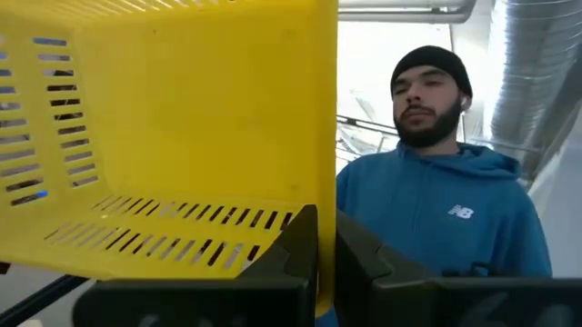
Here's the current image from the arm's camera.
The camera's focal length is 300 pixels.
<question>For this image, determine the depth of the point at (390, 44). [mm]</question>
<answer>~2695 millimetres.</answer>
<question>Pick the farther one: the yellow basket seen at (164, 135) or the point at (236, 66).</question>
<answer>The yellow basket seen at (164, 135).</answer>
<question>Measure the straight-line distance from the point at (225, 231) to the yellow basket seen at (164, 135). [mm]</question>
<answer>~90 millimetres.</answer>
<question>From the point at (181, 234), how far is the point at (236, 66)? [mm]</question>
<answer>~111 millimetres.</answer>
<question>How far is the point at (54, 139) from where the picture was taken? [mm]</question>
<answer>~209 millimetres.</answer>
